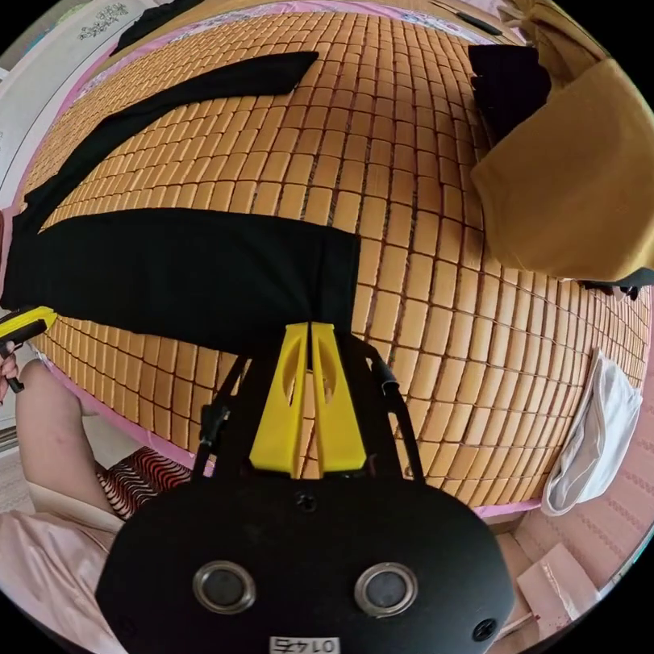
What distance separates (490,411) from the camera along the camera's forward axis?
18.7 cm

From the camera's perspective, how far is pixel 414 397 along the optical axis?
18.9 centimetres

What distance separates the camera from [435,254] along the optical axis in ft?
0.605

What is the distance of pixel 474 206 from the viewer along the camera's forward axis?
0.181 metres

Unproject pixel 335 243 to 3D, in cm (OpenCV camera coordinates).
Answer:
(0.8, -6.9, 18.1)

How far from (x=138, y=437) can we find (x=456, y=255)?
16.38 inches

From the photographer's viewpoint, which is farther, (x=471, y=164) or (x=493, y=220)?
(x=471, y=164)

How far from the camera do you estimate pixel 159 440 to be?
199mm

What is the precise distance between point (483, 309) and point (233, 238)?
0.239 m

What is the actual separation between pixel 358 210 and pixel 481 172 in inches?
4.72

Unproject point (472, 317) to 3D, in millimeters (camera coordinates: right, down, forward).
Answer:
(135, -9, 185)

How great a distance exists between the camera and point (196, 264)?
0.182 meters

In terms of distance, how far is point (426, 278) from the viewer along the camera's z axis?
185 mm

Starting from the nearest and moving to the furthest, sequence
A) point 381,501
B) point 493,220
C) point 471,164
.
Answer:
1. point 381,501
2. point 493,220
3. point 471,164

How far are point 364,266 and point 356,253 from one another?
13mm

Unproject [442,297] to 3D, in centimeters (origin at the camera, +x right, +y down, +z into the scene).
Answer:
(10.2, -2.6, 18.5)

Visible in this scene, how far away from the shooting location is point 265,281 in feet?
0.590

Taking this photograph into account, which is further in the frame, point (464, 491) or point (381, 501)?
point (464, 491)

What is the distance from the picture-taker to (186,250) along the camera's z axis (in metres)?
0.182

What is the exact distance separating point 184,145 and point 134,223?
0.123 meters

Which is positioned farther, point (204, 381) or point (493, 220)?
point (204, 381)

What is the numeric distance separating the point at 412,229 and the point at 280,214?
4.75 inches

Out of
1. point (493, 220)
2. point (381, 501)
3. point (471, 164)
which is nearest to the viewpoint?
point (381, 501)
